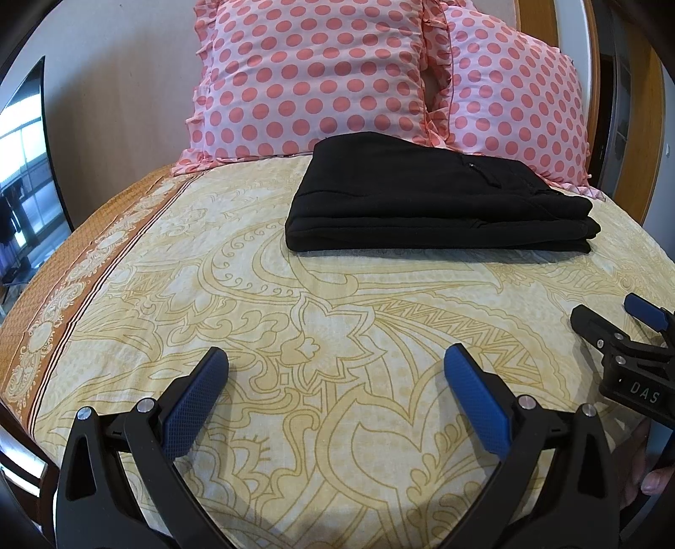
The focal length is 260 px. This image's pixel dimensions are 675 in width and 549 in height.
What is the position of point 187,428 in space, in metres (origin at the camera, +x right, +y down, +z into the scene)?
(-0.051, 0.052, 0.066)

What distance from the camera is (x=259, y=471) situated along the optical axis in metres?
0.076

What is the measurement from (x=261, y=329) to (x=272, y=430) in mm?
54

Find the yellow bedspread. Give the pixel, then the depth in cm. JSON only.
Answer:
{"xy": [338, 304], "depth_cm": 14.4}

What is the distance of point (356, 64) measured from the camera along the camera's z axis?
0.331 metres

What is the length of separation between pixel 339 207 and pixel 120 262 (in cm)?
21.0

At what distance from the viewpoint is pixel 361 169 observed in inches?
9.43

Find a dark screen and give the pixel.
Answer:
[25, 161]

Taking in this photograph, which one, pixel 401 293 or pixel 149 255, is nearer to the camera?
pixel 401 293

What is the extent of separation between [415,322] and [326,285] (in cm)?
5.6

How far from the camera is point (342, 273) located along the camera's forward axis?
16.4 centimetres

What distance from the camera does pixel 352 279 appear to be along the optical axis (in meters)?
0.160

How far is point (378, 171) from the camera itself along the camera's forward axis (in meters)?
0.241

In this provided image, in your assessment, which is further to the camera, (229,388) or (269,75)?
(269,75)

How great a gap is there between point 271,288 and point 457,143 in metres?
0.453

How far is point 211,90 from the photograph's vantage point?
347 millimetres

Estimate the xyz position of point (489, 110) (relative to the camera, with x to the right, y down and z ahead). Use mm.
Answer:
(283, -306, 350)

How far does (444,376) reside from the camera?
0.107 metres

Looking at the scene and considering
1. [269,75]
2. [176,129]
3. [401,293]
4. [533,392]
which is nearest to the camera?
[533,392]
